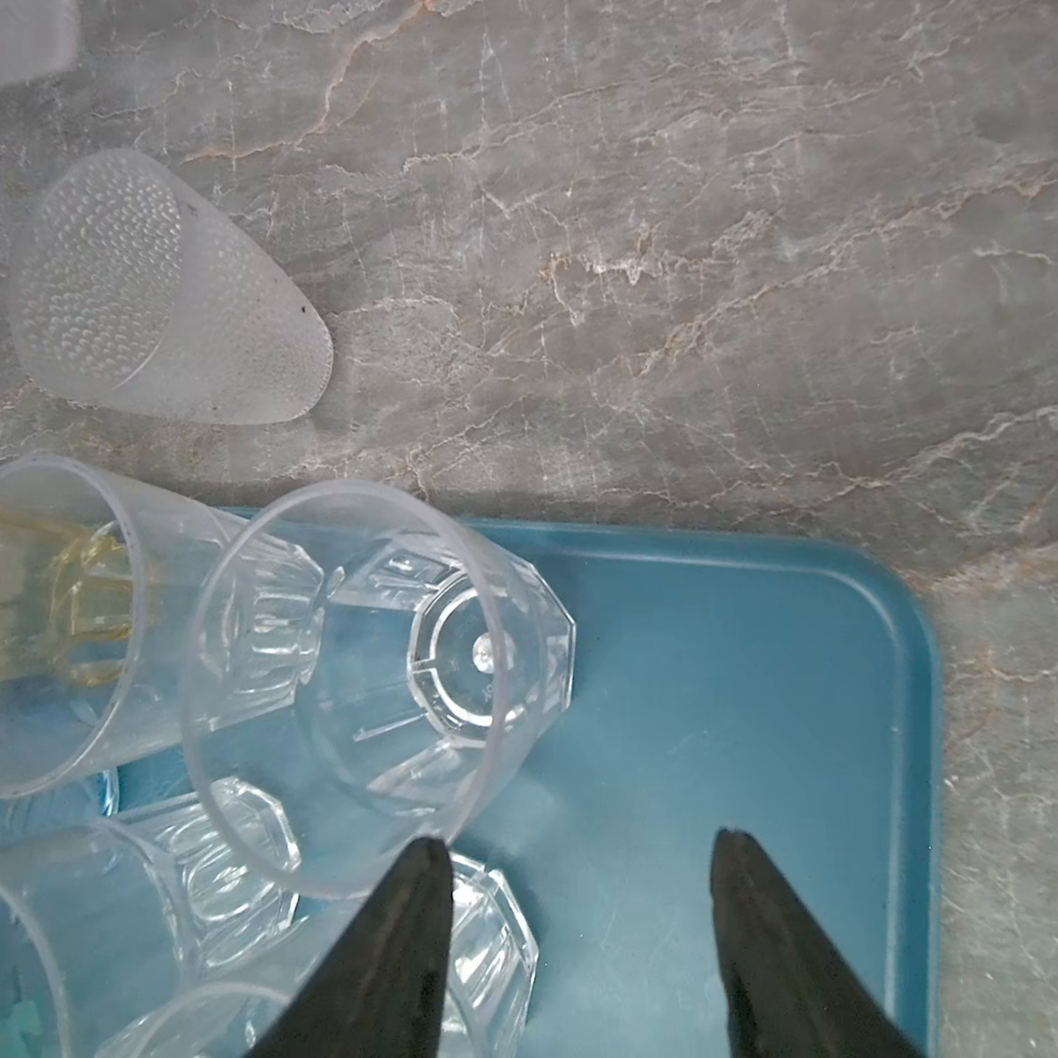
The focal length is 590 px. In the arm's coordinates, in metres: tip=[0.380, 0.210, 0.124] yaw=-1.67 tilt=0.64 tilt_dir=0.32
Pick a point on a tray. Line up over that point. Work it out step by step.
Tray: pixel (758, 692)
Spot straight below the gripper: (667, 723)
Gap right in the image ≈ 0.029 m
Gap up in the image ≈ 0.010 m
Image right, in the arm's axes = (cos(yaw), sin(yaw)) = (cos(-1.67), sin(-1.67)) = (-0.099, -0.995)
Image up, in the arm's axes = (-sin(yaw), cos(yaw)) = (0.995, -0.099)
Move = gap right × image right + gap up × image up = 0.029 × (-0.099, -0.995) + 0.010 × (0.995, -0.099) = (0.007, -0.030) m
Target = tip + move = (0.380, 0.210) + (0.007, -0.030) = (0.387, 0.180) m
Length of the move = √(0.007² + (-0.030)²) = 0.031 m
Lined up to begin with (within 0.02 m)? 0.031 ≥ 0.02, so no
